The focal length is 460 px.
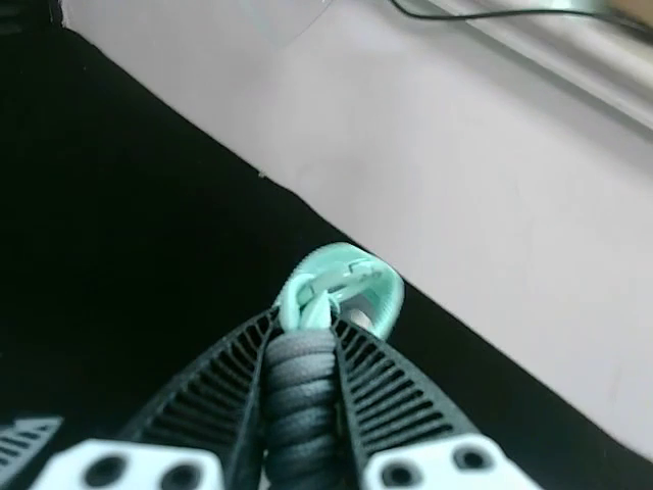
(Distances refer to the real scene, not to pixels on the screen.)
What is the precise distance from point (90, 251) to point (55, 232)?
0.125ft

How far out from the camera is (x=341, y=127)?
453 millimetres

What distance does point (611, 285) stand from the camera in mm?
406

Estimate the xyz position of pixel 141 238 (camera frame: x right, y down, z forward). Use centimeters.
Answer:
(-18.7, -0.7, 43.7)

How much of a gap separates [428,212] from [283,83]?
194mm

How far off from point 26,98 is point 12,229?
0.594ft

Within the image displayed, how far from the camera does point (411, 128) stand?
417 mm

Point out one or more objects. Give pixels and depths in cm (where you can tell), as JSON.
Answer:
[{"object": "cable", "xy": [490, 15]}, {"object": "dark braided cord", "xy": [301, 388]}, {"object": "pale wall", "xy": [480, 164], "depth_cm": 40.6}]

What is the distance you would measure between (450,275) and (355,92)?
0.679ft

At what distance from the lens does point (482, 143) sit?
0.39 meters

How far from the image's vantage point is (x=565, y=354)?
45.6 cm

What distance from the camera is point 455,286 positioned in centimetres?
48.2

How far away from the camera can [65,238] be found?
0.41m

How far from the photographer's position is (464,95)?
38.0cm

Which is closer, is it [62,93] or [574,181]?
[574,181]

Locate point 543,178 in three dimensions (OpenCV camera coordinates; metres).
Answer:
(0.171, -0.056, 0.387)
